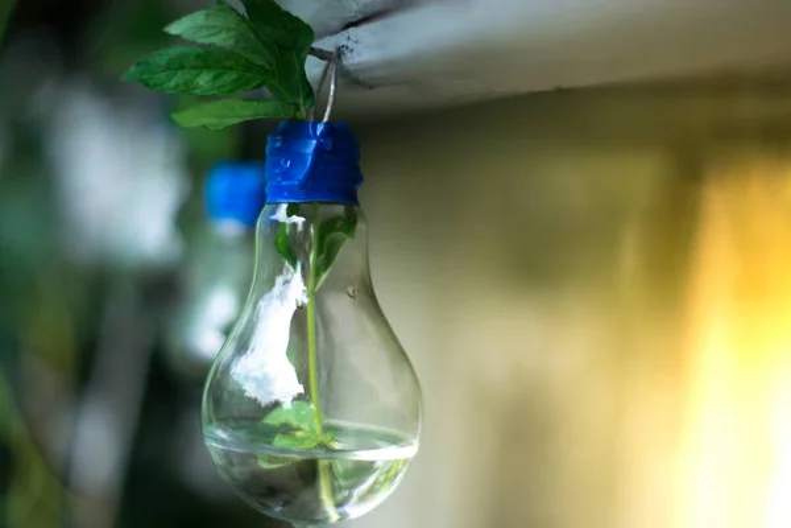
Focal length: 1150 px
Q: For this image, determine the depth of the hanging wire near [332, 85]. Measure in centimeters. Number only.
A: 36.1
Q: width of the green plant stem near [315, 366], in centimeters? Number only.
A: 0.3
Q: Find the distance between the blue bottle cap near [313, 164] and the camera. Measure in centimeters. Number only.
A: 31.3
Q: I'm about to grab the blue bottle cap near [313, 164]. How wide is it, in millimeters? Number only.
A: 25
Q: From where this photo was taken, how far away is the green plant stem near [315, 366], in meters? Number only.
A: 0.326
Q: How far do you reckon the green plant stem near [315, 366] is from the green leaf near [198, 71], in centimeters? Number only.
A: 8.8
